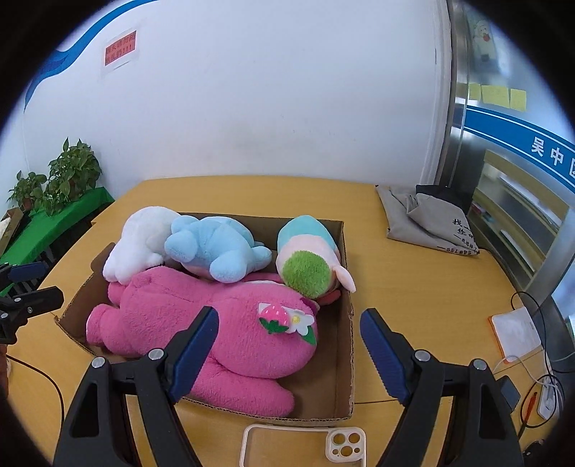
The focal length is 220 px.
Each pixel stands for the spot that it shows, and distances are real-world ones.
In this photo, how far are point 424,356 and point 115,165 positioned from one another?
135.9 centimetres

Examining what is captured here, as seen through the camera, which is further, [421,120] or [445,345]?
[421,120]

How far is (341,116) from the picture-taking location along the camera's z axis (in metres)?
0.705

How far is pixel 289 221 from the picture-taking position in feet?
1.411

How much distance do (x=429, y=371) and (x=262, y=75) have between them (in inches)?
35.36

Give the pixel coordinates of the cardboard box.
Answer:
[345, 359]

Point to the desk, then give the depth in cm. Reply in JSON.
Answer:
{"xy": [413, 288], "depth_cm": 40.4}

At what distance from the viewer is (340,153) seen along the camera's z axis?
79.8cm

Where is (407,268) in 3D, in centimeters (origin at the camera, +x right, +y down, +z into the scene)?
(27.2, 4.5, 45.2)

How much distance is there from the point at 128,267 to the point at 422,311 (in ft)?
1.718

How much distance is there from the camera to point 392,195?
2.269 ft

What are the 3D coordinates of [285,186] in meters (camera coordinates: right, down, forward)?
(-0.011, -0.225, 0.785)

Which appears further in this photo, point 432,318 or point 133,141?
point 133,141

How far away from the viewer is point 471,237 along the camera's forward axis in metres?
0.492

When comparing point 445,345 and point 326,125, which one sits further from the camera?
point 326,125

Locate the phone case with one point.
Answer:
(305, 445)

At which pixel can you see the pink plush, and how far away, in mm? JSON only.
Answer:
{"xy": [240, 326], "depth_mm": 216}

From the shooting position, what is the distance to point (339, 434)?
195mm

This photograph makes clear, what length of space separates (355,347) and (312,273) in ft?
0.501

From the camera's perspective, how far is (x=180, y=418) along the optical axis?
0.207m

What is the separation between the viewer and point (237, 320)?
0.218 meters
